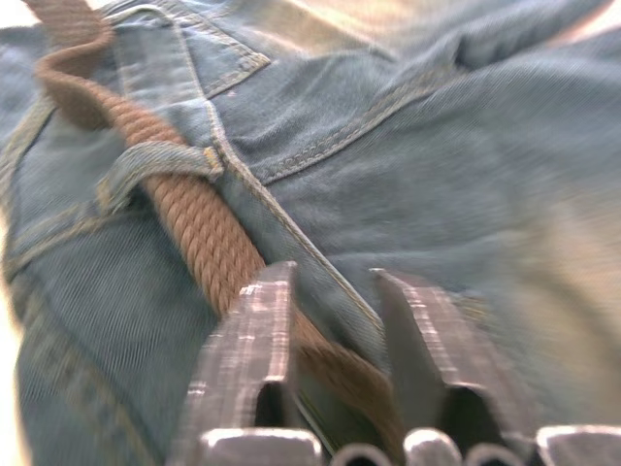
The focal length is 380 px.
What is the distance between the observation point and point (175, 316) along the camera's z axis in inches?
5.39

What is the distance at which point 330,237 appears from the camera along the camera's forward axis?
0.163 m

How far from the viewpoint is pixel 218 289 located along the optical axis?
11.2cm

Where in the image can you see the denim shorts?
(466, 146)

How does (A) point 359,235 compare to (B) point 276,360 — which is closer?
(B) point 276,360

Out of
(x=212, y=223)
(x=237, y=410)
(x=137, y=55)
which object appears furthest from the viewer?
(x=137, y=55)

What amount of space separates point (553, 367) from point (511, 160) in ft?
0.299

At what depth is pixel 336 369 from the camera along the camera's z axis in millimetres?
108

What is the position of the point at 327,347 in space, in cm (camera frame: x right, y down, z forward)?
(0.5, 3.5, 11.4)

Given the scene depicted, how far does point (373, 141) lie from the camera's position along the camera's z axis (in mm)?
184

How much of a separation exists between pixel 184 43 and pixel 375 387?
9.46 inches

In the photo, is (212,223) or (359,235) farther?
(359,235)

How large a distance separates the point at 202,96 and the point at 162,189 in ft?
0.355

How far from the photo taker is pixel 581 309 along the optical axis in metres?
0.138

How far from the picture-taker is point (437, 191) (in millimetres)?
168

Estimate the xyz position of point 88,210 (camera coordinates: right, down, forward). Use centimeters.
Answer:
(-9.0, -0.8, 15.4)

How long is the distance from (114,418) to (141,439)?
12 mm

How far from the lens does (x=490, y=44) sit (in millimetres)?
216
